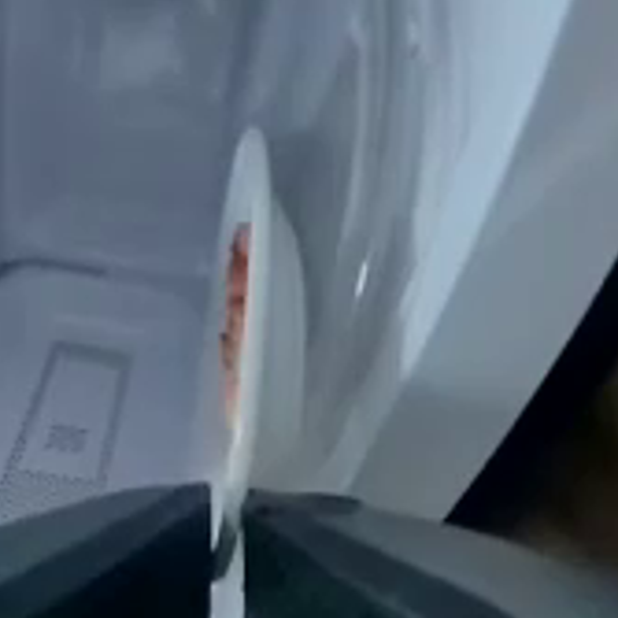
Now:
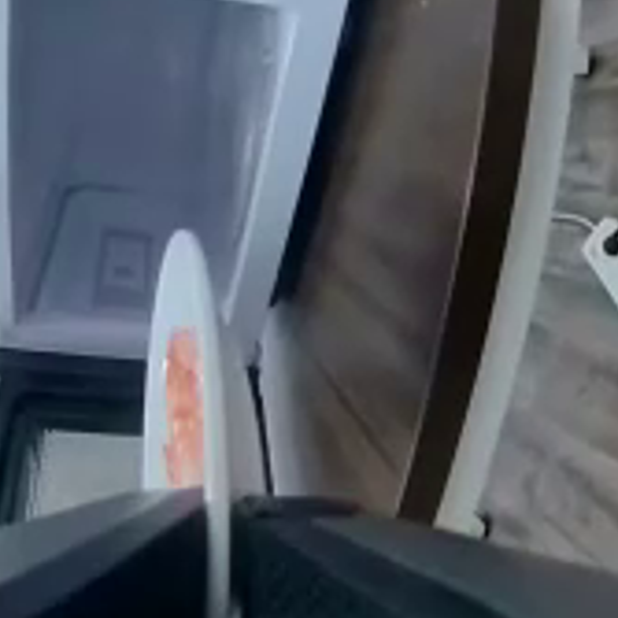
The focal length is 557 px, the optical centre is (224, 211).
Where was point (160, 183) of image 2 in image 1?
[156, 263]
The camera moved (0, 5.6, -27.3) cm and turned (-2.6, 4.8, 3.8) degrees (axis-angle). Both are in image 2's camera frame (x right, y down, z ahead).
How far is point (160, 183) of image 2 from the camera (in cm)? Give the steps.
Match in image 1: (156, 263)
Lens distortion: small
Without the rotation = (156, 263) rotated by (2.6, -4.8, -3.8) degrees = (111, 244)
Parallax in y = 244 - 183 = 61 px
Pixels from centre = 244 - 211 = 33 px
Depth = (focal length × move down - pixels from centre × move ahead) / parallax = (557 × 5.6 - 33 × (-27.3)) / 61 = (3119.2 - (-900.9)) / 61 = 4020.1 / 61 = 65.9 cm
